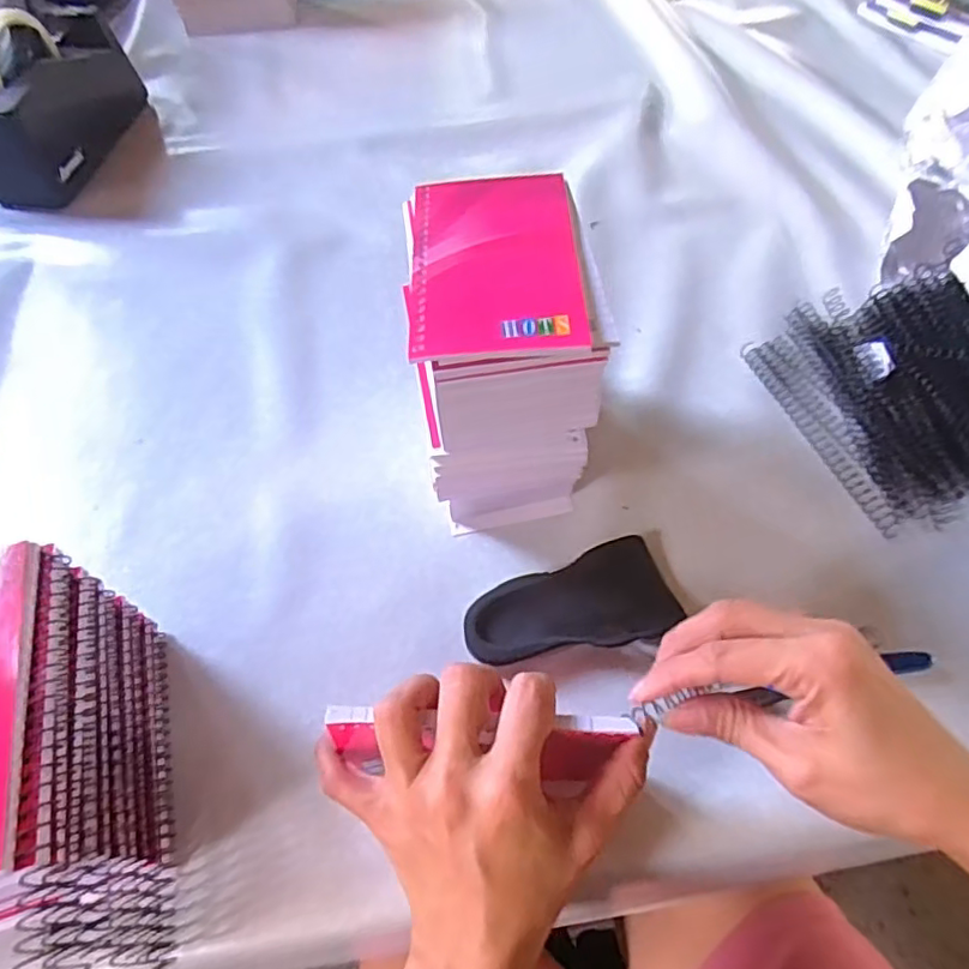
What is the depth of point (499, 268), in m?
0.328
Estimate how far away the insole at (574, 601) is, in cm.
38.6
